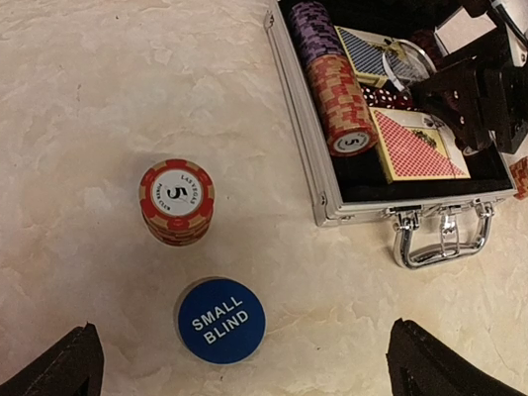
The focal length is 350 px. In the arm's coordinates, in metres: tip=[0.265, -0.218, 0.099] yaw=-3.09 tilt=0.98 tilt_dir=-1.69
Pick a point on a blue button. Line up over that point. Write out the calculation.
Blue button: at (221, 315)
Spot straight below the gripper: (202, 349)
Gap right in the image: about 0.011 m
Gap up in the image: about 0.020 m
Image right, in the arm's axes = (cos(yaw), sin(yaw)) = (cos(-3.09), sin(-3.09)) = (-0.999, -0.052)
Image up, in the arm's axes = (-sin(yaw), cos(yaw)) = (0.052, -0.999)
Move = gap right * image right + gap up * image up = 0.011 * (-0.999, -0.052) + 0.020 * (0.052, -0.999) = (-0.010, -0.021) m
Goal = tip + move = (0.265, -0.218) + (-0.010, -0.021) = (0.255, -0.239) m
Length of the move = sqrt((-0.010)^2 + (-0.021)^2) = 0.023 m
Lined up to begin with (within 0.02 m)? 0.023 >= 0.02, so no
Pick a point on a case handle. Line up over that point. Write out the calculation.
Case handle: at (450, 248)
Spot straight below the gripper: (202, 349)
Gap right in the image: about 0.180 m
Gap up in the image: about 0.057 m
Image right, in the arm's axes = (cos(yaw), sin(yaw)) = (cos(-3.09), sin(-3.09)) = (-0.999, -0.052)
Image up, in the arm's axes = (-sin(yaw), cos(yaw)) = (0.052, -0.999)
Move = gap right * image right + gap up * image up = 0.180 * (-0.999, -0.052) + 0.057 * (0.052, -0.999) = (-0.177, -0.066) m
Goal = tip + move = (0.265, -0.218) + (-0.177, -0.066) = (0.088, -0.284) m
Length of the move = sqrt((-0.177)^2 + (-0.066)^2) = 0.189 m
Lined up to begin with (within 0.02 m)? 0.189 >= 0.02, so no
